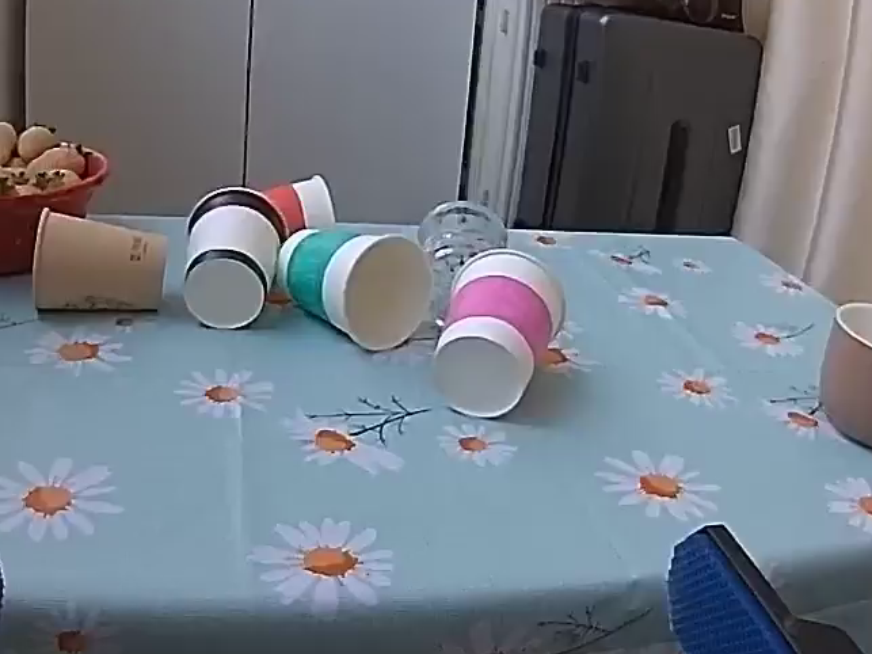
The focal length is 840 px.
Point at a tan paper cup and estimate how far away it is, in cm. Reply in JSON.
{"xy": [101, 263], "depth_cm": 53.2}
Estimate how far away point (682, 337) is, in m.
0.589
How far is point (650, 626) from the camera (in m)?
0.343
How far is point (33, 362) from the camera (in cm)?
48.4
